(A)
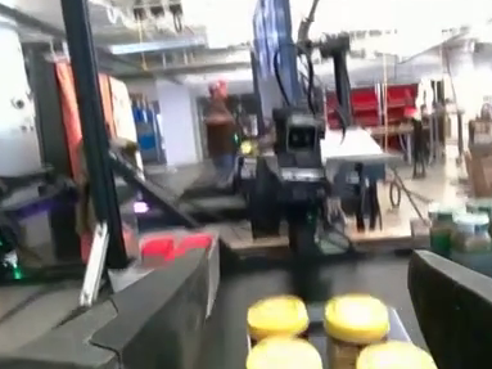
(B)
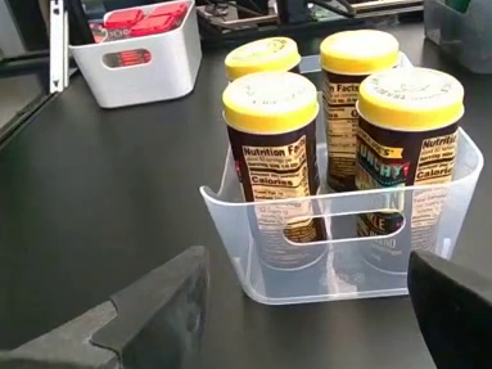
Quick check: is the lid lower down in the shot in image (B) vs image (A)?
no
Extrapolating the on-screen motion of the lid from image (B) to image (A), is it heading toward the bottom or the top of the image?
the bottom
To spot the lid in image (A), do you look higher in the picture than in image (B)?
no
